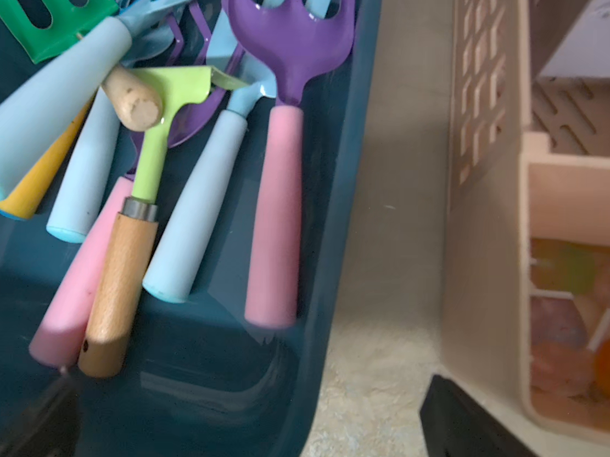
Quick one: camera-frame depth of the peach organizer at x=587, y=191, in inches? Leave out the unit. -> 4
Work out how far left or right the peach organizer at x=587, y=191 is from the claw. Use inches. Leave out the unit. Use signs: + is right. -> 4
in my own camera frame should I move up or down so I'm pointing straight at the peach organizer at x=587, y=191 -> up
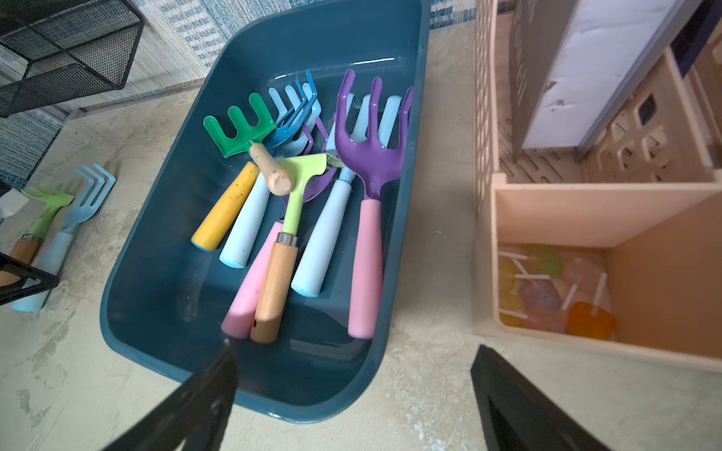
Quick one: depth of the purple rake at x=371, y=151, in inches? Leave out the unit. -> 9
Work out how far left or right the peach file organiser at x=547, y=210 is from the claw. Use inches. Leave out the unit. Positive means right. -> 4
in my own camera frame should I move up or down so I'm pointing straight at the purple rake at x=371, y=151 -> up
